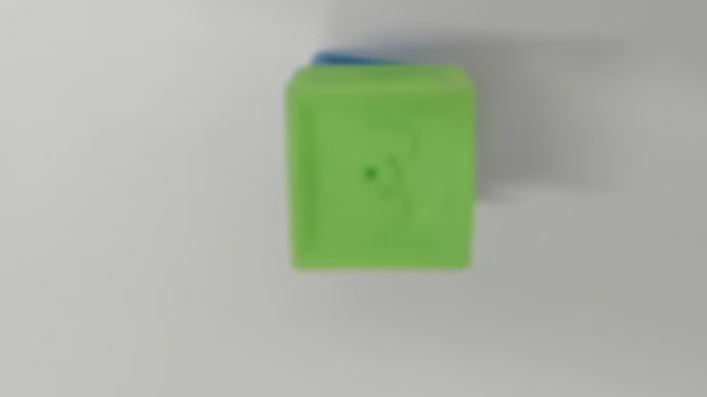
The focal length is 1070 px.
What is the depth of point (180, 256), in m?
0.428
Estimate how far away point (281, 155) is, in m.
0.415
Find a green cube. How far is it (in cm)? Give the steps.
Pixel: (378, 134)
Edge pixels: (290, 166), (473, 166)
Span in the image = 473 - 290 = 183 px
Physical span ≈ 5.4 cm
Distance = focal length * physical span / span in the image = 1070 * 5.4 / 183 = 31.6 cm
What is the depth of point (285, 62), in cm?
40.5
